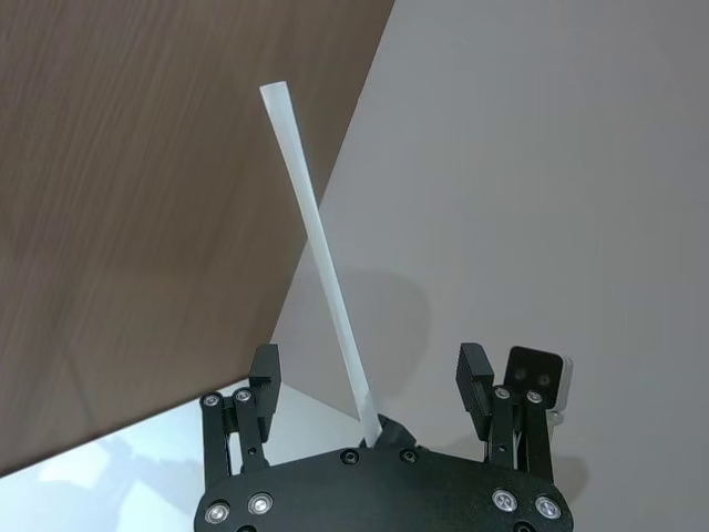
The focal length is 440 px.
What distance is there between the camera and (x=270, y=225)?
1.993 feet

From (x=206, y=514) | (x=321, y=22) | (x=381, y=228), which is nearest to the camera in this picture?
(x=206, y=514)

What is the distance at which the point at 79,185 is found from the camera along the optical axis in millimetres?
317

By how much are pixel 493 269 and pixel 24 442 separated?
580 mm

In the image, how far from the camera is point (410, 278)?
69.0 cm

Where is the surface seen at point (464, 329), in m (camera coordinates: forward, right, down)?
(0.668, 0.167, 0.089)

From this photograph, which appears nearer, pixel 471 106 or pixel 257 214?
pixel 257 214

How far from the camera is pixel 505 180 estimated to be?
63.1 cm

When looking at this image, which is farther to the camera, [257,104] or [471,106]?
[471,106]

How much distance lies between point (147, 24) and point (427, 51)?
449mm

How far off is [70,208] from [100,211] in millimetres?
26

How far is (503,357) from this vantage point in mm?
652

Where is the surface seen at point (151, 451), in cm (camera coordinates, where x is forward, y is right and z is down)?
(46.8, -22.0, 19.5)

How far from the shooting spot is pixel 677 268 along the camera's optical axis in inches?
22.46

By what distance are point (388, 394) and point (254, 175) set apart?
41.0 centimetres

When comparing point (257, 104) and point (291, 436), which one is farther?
point (291, 436)

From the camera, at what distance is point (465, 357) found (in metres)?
0.154

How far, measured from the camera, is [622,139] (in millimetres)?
578

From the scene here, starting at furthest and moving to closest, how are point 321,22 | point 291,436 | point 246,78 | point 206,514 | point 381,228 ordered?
point 381,228 → point 291,436 → point 321,22 → point 246,78 → point 206,514

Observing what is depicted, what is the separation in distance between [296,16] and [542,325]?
514 millimetres

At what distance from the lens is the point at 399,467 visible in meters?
0.104

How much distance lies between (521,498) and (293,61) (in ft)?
1.674

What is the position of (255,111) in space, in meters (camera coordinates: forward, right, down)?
(0.472, -0.108, -0.173)
